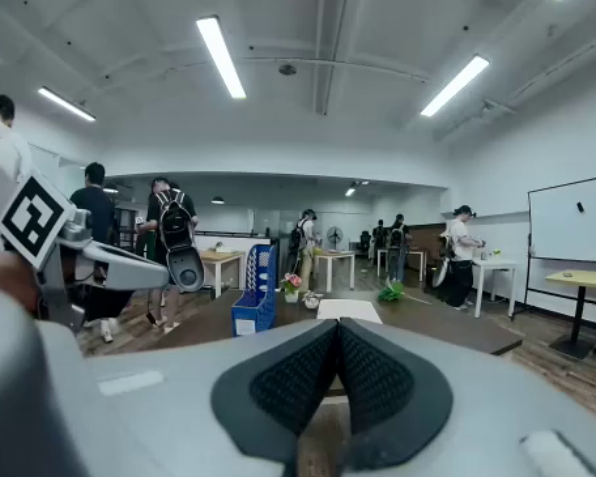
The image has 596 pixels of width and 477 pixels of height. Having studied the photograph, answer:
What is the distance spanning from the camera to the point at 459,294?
7.244 ft

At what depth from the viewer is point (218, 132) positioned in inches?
133.38

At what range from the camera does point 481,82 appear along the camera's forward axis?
4.763 feet

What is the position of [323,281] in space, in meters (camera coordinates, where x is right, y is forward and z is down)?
(0.542, 4.285, 0.954)

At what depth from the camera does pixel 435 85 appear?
1.933m

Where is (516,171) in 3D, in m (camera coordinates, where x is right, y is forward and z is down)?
(3.044, 1.631, -0.914)

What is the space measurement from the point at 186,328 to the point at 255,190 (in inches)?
219.23

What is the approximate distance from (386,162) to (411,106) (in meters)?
1.119

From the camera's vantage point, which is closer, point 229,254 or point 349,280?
point 229,254

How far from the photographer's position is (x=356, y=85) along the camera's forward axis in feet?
8.019

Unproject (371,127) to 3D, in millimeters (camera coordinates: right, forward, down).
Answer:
(1337, 3207, -2117)

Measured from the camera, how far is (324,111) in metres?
3.140

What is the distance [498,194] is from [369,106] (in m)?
2.677

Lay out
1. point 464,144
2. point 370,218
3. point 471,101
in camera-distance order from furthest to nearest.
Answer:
point 370,218, point 464,144, point 471,101

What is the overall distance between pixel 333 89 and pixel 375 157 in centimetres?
140.5

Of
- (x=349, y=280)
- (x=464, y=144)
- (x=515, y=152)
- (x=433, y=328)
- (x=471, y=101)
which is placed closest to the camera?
(x=433, y=328)

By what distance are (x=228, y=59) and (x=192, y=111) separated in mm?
2365

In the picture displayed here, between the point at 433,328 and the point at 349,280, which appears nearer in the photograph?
the point at 433,328

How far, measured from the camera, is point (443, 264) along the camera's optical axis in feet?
7.540

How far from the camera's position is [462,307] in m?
2.251

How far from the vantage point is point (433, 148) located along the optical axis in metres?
3.114

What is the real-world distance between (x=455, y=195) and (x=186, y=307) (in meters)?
5.012

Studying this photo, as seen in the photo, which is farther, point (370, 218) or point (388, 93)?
point (370, 218)
